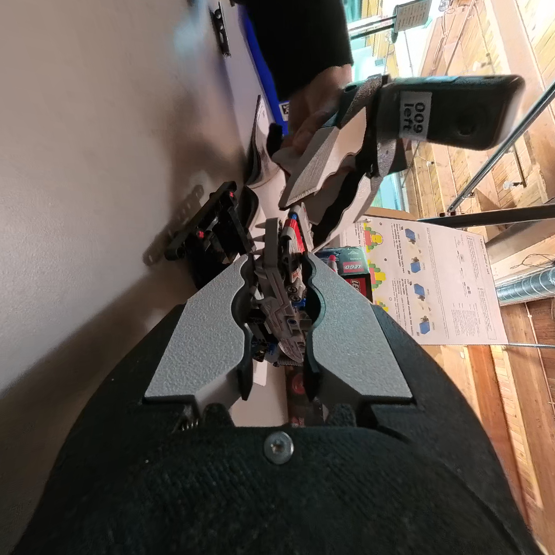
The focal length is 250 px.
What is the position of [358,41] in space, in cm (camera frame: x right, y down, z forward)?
(163.2, -476.6, 494.1)

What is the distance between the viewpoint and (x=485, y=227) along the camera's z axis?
409.5 centimetres

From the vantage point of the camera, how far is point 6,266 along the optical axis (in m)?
0.07

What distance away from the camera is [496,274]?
3341 millimetres

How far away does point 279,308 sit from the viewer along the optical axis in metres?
0.15

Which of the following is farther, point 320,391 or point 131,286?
point 131,286

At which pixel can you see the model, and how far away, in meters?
(280, 301), 0.150 meters

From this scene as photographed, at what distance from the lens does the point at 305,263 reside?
0.12 meters

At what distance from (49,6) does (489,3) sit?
592.4 centimetres

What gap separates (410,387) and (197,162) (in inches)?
7.36

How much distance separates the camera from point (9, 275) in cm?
7.2

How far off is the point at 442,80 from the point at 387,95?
0.128 feet

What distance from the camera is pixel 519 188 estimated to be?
3.55 m

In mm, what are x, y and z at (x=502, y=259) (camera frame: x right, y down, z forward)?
(2883, -234, 3138)

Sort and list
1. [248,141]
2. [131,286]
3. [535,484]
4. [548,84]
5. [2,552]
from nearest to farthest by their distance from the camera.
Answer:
[2,552]
[131,286]
[248,141]
[548,84]
[535,484]

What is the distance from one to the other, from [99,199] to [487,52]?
6.21 metres

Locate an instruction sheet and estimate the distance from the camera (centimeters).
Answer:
[428,285], 54.4 centimeters

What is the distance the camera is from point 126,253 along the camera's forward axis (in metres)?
0.11

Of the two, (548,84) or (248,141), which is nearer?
(248,141)
